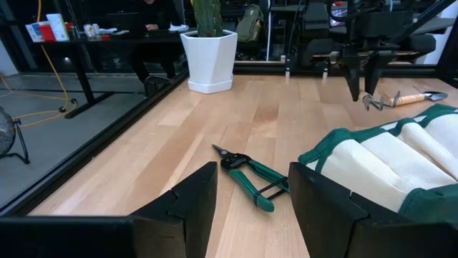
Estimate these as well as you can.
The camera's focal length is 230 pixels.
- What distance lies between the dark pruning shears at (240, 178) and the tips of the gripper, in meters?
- 0.209 metres
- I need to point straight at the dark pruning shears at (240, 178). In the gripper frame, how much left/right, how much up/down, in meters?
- right: 0.002 metres, down: 0.112 metres
